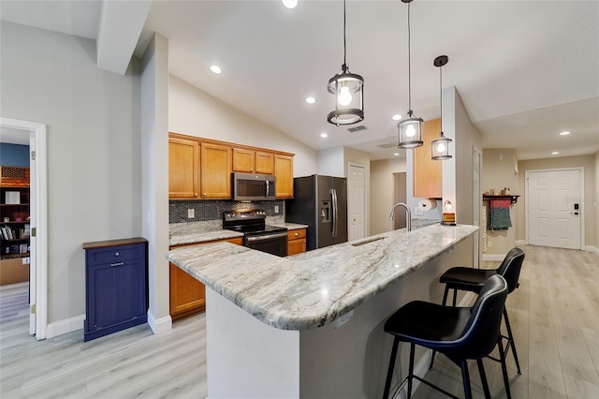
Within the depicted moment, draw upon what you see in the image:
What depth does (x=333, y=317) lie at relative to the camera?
651mm

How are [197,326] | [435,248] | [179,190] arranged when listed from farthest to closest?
[179,190], [197,326], [435,248]

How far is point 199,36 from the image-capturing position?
8.67 feet

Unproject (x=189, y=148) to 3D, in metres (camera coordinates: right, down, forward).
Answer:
(-1.44, -0.67, 3.27)

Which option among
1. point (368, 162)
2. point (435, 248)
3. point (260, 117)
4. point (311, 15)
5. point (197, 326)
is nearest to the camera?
point (435, 248)

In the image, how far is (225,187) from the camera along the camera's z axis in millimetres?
3643

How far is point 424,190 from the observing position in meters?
3.69

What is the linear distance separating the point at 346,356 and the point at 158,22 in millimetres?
3189

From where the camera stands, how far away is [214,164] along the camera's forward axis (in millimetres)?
3527

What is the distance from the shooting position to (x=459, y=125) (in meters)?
3.16

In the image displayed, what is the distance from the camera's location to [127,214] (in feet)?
9.45

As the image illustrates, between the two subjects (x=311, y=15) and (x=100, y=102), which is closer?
(x=311, y=15)

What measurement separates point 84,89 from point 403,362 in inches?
151

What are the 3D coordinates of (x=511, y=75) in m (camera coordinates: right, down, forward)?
(2.34, -1.37, 2.76)

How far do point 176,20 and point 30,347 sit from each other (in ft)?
10.9

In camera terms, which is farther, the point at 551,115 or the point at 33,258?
the point at 551,115

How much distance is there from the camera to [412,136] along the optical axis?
212 cm

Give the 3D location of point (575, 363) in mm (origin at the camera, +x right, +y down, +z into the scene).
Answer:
(2208, 1316, 1998)

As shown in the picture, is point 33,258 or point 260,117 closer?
point 33,258

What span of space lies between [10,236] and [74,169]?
2977mm

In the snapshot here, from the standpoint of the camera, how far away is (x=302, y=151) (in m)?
5.30

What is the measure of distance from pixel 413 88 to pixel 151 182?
3.28 m

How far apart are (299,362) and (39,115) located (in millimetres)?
3271
